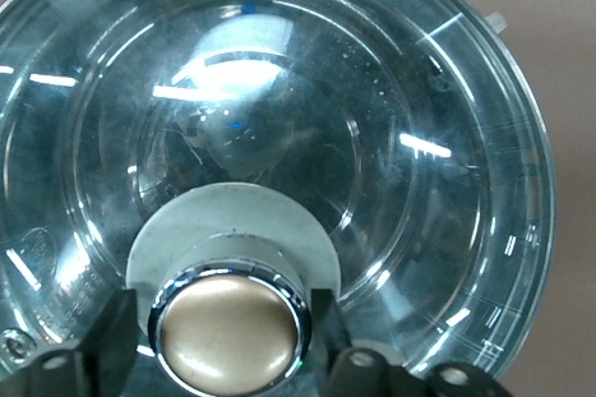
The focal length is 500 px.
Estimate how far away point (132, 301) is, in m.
0.15
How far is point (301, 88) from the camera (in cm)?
21.4
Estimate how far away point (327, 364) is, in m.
0.12
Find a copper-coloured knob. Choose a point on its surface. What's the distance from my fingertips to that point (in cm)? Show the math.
Where the fingertips would meet: pixel (223, 313), depth: about 16.4 cm
Copper-coloured knob: pixel (229, 328), depth: about 13.8 cm
Forward = object depth - fingertip depth = 13.8 - 16.4 = -2.6 cm
Right of the fingertips: about 0.3 cm
Down from the fingertips: about -0.6 cm
Straight-line distance = sqrt(forward^2 + right^2 + down^2) = sqrt((-2.6)^2 + 0.3^2 + (-0.6)^2) = 2.7 cm
